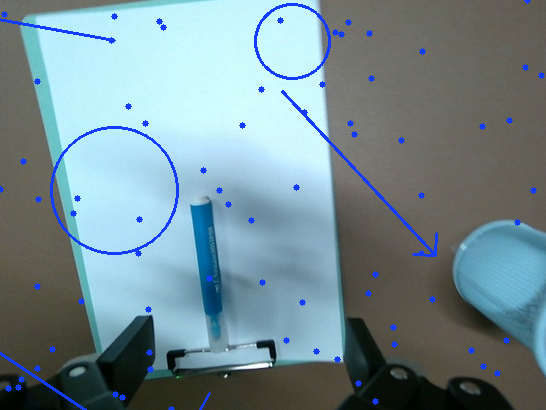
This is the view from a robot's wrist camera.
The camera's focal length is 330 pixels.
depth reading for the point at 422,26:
9.9 inches
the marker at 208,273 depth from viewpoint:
10.6 inches
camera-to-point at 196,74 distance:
10.1 inches
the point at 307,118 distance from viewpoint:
10.3 inches
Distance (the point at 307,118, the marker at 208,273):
5.8 inches
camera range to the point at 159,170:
10.5 inches
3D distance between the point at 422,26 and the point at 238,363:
12.3 inches
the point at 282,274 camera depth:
11.1 inches
